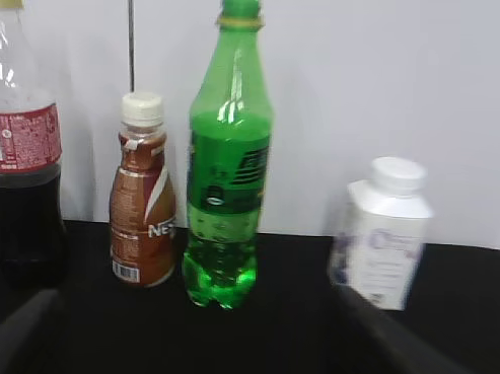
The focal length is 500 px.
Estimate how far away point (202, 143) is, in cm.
38.6
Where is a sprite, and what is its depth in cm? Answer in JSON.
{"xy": [226, 172], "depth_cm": 39.0}
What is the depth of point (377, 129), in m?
0.541
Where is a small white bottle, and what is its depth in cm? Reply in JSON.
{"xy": [378, 244], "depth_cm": 45.7}
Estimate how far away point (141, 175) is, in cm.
43.1
